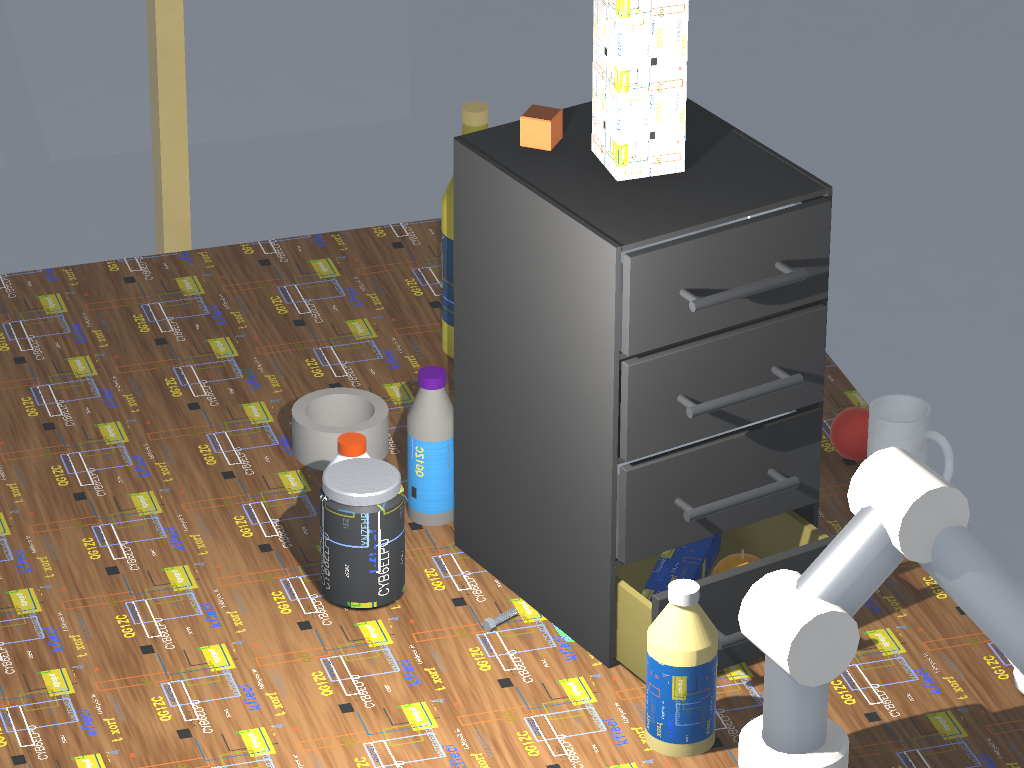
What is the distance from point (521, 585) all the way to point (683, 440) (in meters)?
0.297

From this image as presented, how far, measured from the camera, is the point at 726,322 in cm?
422.9

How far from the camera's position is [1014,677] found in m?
4.168

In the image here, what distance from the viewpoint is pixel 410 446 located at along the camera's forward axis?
4570mm

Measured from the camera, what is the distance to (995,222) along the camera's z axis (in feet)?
23.911

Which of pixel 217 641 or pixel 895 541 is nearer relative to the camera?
pixel 895 541

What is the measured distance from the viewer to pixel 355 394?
4.761 metres

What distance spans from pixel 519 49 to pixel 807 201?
3675mm

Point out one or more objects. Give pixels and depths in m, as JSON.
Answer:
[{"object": "bottle", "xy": [681, 675], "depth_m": 4.161}, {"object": "jar", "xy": [362, 533], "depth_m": 4.398}]

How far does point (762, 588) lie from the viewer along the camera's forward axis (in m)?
4.115

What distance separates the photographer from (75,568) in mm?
4520

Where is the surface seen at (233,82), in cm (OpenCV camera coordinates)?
(-50.1, -54.2, 778.6)

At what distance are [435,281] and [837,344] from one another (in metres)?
1.880

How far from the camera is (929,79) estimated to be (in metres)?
7.810

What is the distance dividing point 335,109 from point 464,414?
3.263 metres

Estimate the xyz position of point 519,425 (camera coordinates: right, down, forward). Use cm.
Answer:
(0.8, 4.2, 437.9)

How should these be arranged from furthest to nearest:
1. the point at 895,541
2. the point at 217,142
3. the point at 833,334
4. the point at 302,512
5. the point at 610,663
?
1. the point at 217,142
2. the point at 833,334
3. the point at 302,512
4. the point at 610,663
5. the point at 895,541

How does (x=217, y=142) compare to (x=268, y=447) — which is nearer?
(x=268, y=447)
